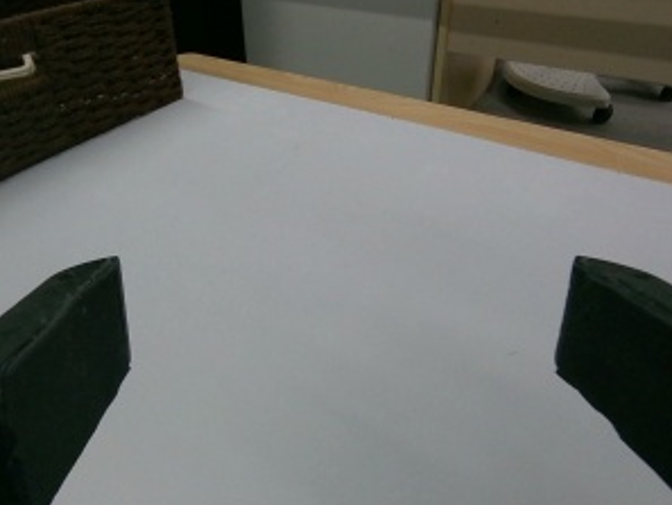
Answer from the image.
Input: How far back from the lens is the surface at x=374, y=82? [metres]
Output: Roughly 1.602 metres from the viewpoint.
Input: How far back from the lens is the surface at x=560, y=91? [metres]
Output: Roughly 1.726 metres from the viewpoint.
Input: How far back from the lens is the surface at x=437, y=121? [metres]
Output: Roughly 0.517 metres from the viewpoint.
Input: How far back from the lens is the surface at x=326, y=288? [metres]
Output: Roughly 0.306 metres from the viewpoint.
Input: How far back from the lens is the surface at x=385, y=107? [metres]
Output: Roughly 0.546 metres from the viewpoint.
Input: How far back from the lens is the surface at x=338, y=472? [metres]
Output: Roughly 0.218 metres from the viewpoint.
